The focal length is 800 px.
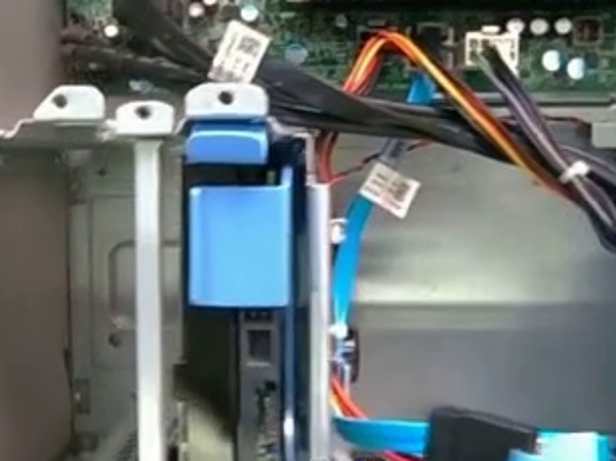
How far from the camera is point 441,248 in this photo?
331mm

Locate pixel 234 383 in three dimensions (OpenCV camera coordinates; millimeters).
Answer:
(-17, 34, 179)

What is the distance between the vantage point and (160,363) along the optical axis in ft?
0.581

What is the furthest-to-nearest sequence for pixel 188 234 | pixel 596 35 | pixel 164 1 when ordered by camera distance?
pixel 596 35
pixel 164 1
pixel 188 234

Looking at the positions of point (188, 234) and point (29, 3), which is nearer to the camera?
point (188, 234)

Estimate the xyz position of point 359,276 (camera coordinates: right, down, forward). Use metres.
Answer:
(0.021, 0.019, 0.331)

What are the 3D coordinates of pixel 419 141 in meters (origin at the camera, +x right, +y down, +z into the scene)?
(0.036, -0.029, 0.262)

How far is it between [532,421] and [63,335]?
19.5 centimetres

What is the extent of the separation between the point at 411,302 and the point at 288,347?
0.158 meters

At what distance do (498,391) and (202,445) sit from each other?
0.187 metres

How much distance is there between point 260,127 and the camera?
0.172m

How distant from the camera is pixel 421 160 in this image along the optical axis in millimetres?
328

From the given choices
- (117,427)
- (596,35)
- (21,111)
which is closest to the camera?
(21,111)

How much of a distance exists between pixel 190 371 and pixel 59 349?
14.7cm

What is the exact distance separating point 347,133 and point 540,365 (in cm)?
13.7

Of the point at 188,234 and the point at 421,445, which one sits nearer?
the point at 188,234

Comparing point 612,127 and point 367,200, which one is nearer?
point 367,200

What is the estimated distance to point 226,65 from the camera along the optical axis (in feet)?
0.789

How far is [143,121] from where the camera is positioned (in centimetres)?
17.0

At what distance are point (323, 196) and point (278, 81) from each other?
0.070 metres

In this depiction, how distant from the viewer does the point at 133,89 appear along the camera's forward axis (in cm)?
30.6

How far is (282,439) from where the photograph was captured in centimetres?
18.2

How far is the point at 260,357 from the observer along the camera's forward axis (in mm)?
179
